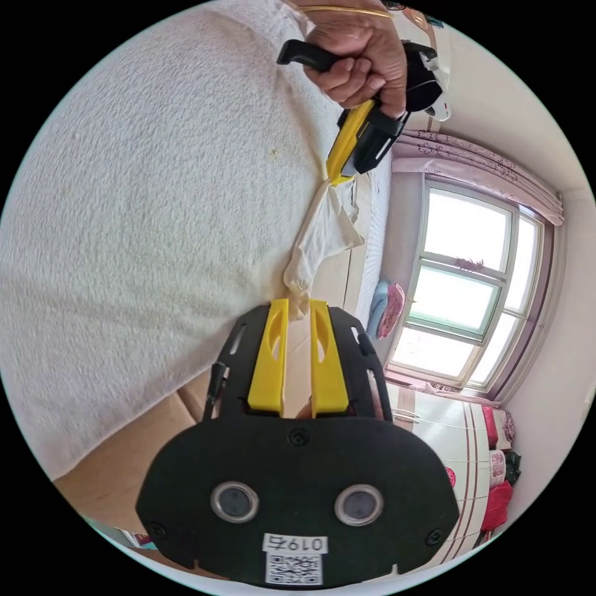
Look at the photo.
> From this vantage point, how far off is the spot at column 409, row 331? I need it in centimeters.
261.8 cm
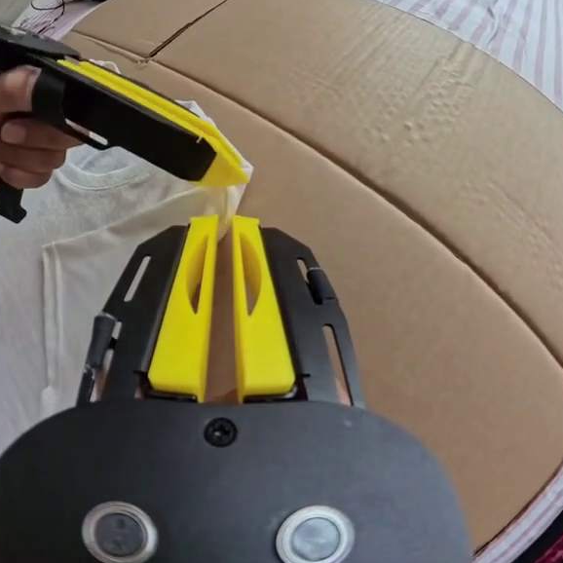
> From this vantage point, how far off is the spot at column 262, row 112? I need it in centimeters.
25.1 cm
